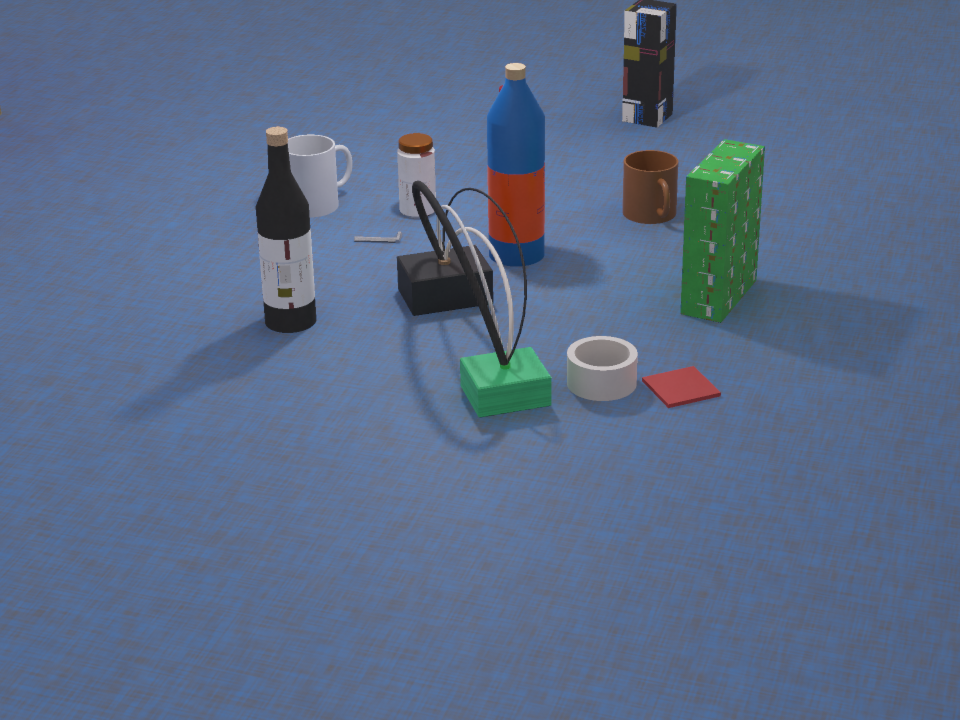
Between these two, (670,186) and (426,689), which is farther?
(670,186)

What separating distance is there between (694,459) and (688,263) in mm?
404

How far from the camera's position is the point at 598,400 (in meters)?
2.53

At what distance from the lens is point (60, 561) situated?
222.5 cm

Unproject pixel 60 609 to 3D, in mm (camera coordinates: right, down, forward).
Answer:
(-483, 287, 2142)

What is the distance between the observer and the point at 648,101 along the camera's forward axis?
3356mm

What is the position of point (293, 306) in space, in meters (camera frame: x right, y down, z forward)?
(-0.270, -0.077, 2.695)

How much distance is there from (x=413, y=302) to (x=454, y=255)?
0.356 ft

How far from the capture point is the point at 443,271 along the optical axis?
2750mm

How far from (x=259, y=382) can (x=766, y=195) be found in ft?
3.24

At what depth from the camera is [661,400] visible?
2528 millimetres

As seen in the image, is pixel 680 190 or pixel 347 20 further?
pixel 347 20

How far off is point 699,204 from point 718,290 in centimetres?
13.4

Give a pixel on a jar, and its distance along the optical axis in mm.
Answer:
[415,169], 3002 mm

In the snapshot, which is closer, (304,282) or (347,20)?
(304,282)

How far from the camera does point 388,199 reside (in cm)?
311.8

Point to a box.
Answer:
(649, 62)

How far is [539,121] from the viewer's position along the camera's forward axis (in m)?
2.79

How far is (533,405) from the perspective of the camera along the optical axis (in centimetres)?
251.2
